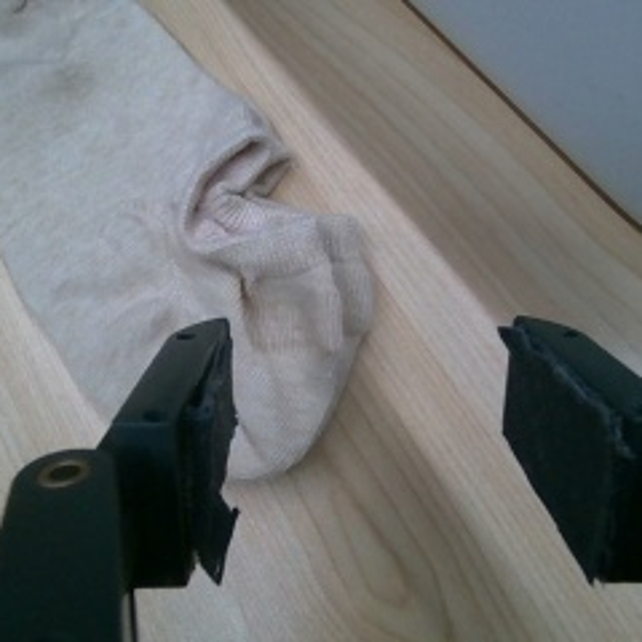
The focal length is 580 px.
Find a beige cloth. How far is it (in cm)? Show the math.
Position in the image: (121, 161)
Opposite edges: (38, 319), (263, 117)
Apparent span = √((263 - 38)² + (319 - 117)²) = 302 px
Physical span ≈ 9.0 cm
Depth = focal length · physical span / apparent span = 580 · 9.0 / 302 = 17.3 cm
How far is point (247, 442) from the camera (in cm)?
14.8
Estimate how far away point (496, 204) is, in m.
0.162
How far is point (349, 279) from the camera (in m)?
0.155
